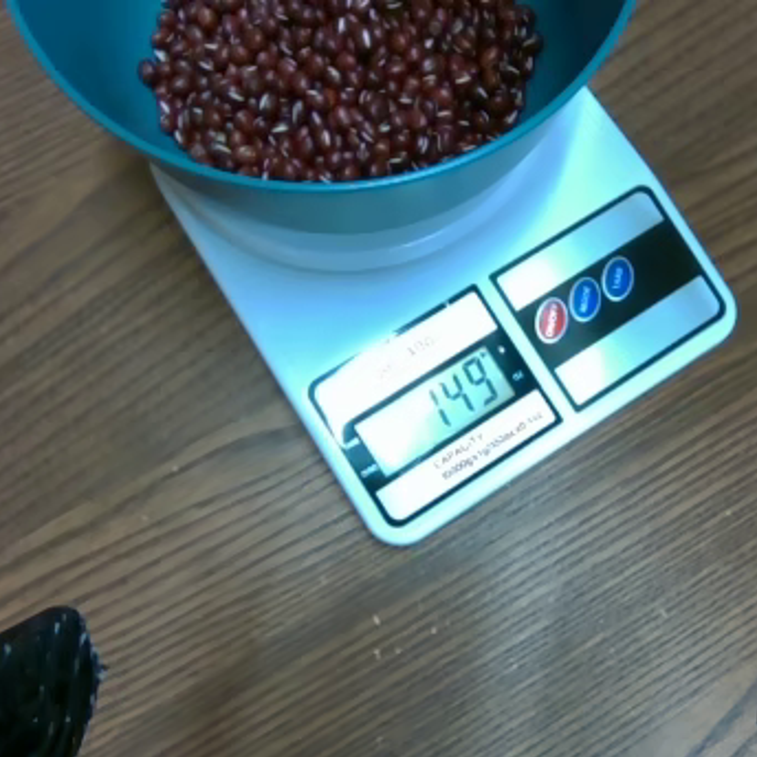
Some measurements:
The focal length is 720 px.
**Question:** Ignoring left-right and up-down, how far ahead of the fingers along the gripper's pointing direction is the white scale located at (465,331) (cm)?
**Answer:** 15.8 cm.

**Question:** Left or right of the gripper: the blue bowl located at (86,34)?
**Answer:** Left.

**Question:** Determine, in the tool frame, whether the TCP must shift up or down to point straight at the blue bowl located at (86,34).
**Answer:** Up.

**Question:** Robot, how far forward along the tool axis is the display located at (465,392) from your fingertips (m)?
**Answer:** 0.147 m.

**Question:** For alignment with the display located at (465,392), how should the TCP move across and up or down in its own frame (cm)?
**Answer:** Right: 0.7 cm, down: 3.2 cm.

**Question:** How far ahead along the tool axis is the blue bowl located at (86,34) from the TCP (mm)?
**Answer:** 155 mm.

